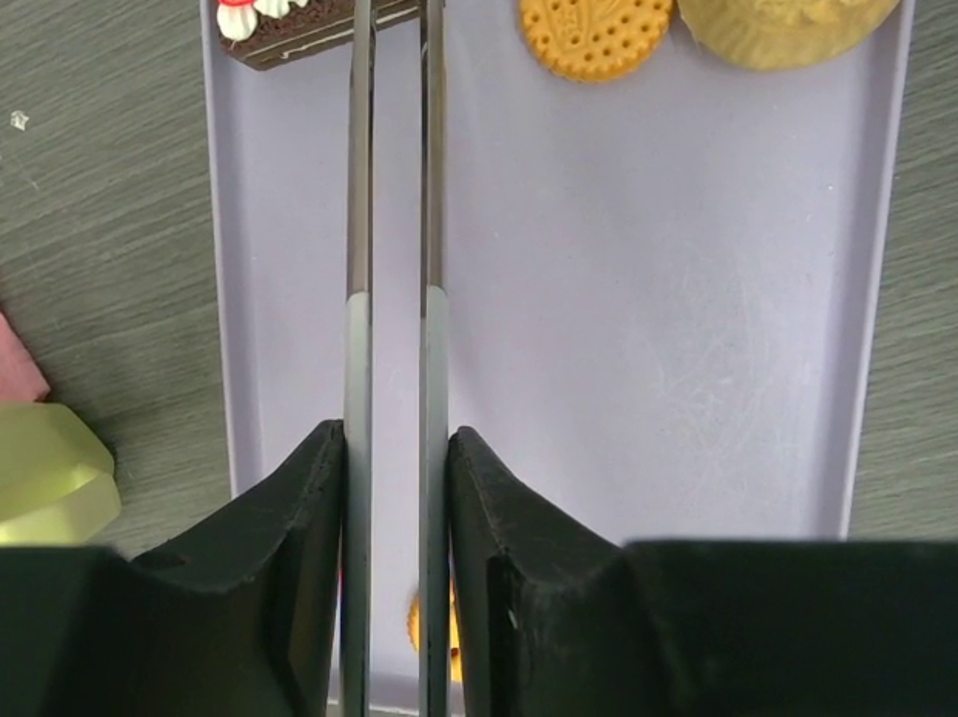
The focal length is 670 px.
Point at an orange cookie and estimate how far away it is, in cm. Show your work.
Position in the image: (595, 20)
Edges: (524, 30), (666, 30)
Span in pixels = 666 - 524 = 142 px
Real span ≈ 4.3 cm
Depth = focal length × real span / span in pixels = 670 × 4.3 / 142 = 20.3 cm
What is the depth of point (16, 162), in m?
0.271
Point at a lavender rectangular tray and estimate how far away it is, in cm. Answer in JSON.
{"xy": [667, 194], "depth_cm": 22.2}
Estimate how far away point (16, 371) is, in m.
0.282
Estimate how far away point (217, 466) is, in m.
0.280
